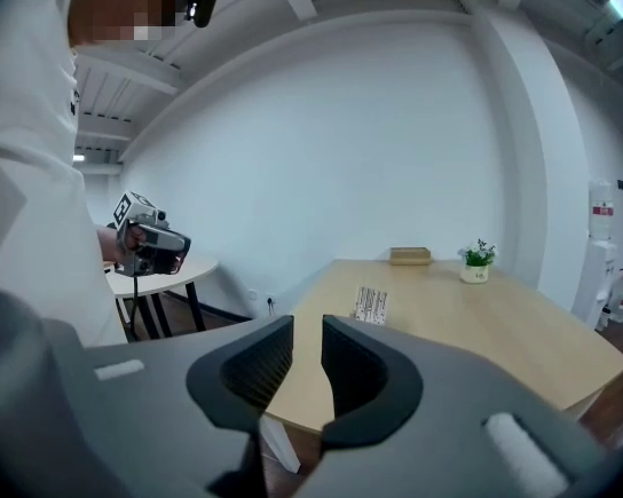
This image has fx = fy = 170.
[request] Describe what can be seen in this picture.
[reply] Beyond a gripper's black fingers, a light wooden table holds a potted plant, a small wooden box and a white patterned item, while a person in white on the left holds a handheld device.
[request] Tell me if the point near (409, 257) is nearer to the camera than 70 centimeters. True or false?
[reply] False.
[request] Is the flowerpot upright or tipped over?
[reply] The flowerpot is standing upright.
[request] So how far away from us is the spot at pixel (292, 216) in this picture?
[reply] Its depth is about 124.3 centimeters.
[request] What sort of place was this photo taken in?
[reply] It was taken indoors, in a room with plain white walls.
